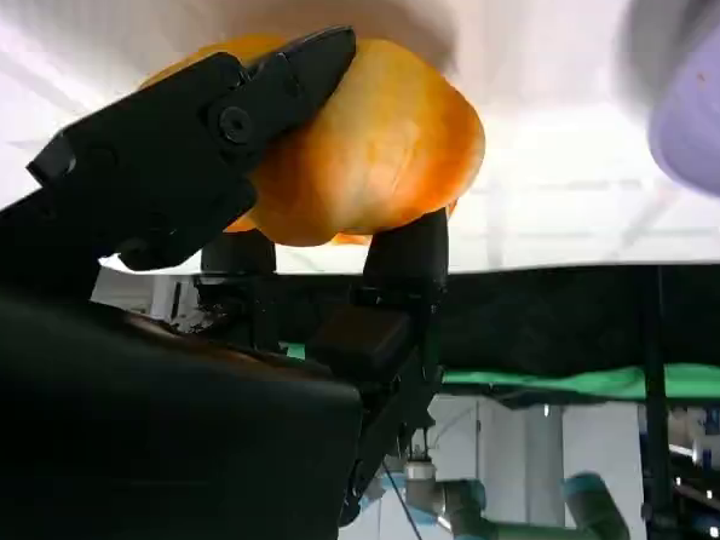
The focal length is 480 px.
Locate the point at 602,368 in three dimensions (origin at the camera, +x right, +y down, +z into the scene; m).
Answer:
(0.333, 0.136, 0.646)

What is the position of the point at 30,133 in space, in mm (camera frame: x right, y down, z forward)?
(-160, -66, 230)

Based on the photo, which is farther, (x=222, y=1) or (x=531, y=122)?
(x=531, y=122)

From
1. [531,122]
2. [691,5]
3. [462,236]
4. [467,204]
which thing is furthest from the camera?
[462,236]

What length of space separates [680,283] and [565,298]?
15.6cm

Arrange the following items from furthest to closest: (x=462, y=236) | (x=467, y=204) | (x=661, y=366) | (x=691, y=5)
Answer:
(x=661, y=366) > (x=462, y=236) > (x=467, y=204) > (x=691, y=5)

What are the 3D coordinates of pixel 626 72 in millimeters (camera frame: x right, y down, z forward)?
(86, -64, 151)

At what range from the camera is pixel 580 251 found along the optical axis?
358 mm

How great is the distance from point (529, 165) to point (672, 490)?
0.597 metres

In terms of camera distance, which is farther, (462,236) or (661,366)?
(661,366)

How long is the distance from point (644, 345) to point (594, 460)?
1.057 m

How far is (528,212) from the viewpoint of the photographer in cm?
28.4

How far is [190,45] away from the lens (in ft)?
0.510

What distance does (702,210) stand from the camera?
272 millimetres

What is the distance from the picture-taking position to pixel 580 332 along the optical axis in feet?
2.168

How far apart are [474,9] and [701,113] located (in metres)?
0.083

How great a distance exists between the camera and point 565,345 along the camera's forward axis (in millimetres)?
663

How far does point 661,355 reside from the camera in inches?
24.26

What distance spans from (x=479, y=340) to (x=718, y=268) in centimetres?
33.9

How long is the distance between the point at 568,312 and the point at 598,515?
0.707m

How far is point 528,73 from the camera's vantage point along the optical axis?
0.508ft

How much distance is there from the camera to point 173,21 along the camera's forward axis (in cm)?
14.6
